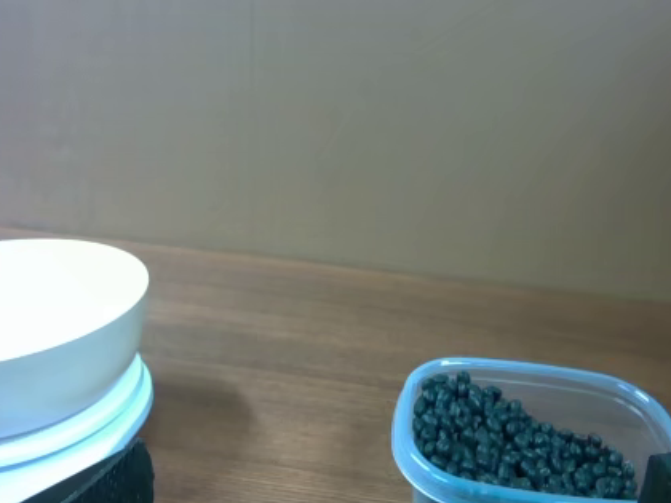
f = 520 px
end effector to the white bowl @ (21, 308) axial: 10.1 in
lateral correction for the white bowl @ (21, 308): left
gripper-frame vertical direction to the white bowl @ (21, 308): down
